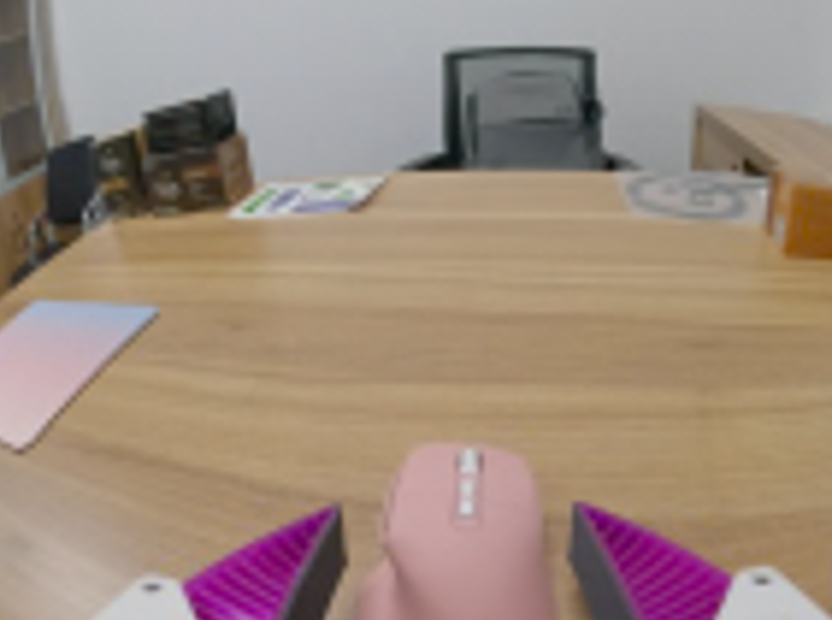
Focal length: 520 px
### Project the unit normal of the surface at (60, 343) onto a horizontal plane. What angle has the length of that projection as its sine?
About 0°

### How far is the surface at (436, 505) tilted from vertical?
About 80°

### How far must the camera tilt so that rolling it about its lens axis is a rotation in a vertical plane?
About 31°

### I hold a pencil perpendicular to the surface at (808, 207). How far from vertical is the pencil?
About 82°

